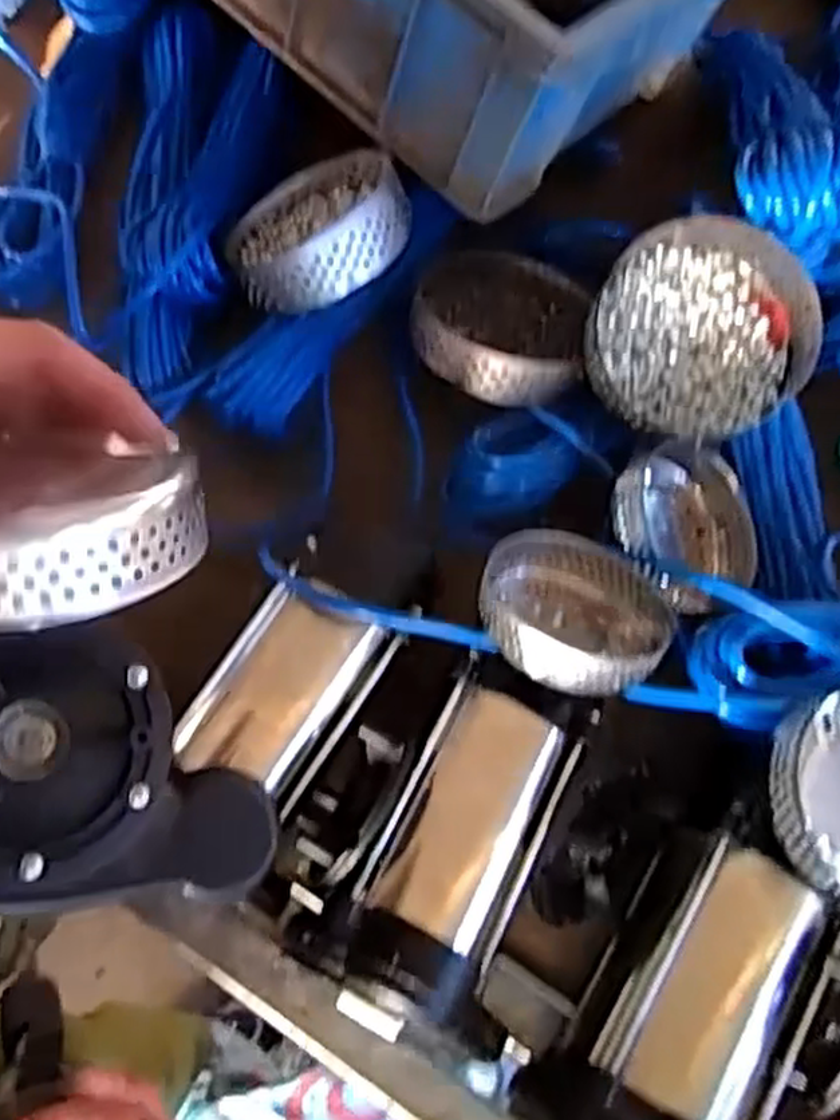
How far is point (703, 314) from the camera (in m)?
0.58
